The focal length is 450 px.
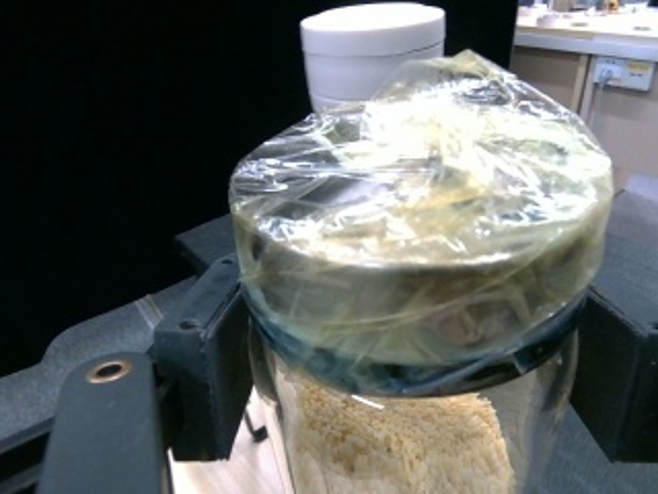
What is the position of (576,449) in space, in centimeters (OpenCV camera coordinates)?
(22.3, 18.3, 38.5)

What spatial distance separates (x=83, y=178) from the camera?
3.663 ft

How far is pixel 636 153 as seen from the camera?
141.1cm

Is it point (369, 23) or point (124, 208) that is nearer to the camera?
point (369, 23)

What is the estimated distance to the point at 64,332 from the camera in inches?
53.81

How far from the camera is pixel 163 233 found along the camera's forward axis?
1.297m

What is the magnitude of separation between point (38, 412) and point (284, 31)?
3.818 ft

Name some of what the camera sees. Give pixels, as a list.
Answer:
- film-capped jar (420, 309)

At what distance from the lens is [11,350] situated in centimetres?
121.6

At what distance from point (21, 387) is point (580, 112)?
190.1cm

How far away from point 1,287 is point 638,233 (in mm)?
2103

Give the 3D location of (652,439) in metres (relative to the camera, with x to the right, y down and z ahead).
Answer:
(0.053, 0.031, 0.069)

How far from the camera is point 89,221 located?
117.1 centimetres

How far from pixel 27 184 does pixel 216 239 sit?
0.970 m

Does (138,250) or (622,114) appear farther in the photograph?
(622,114)

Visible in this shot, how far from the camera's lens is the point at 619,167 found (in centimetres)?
147.1

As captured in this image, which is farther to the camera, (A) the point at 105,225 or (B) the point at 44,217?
(A) the point at 105,225

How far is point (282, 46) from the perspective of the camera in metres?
1.222
